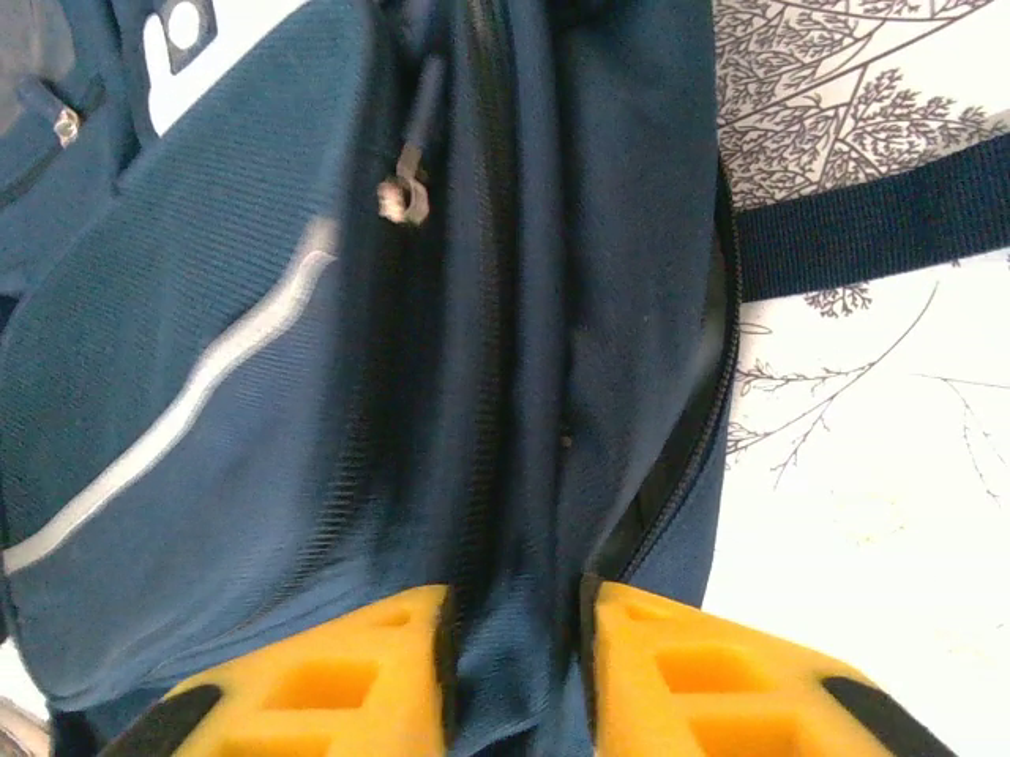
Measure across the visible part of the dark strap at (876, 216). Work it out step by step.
Real span ≈ 2.3 cm
Edges: (867, 184), (892, 275)
Span in pixels = √((892 − 867)² + (275 − 184)²) = 94 px
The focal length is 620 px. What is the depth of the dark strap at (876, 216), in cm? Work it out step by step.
Distance = focal length × real span / span in pixels = 620 × 2.3 / 94 = 15.2 cm
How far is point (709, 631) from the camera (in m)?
0.073
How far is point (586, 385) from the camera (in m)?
0.104
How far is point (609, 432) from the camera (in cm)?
10.5
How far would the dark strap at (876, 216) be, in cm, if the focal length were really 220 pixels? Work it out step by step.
Distance = focal length × real span / span in pixels = 220 × 2.3 / 94 = 5.4 cm
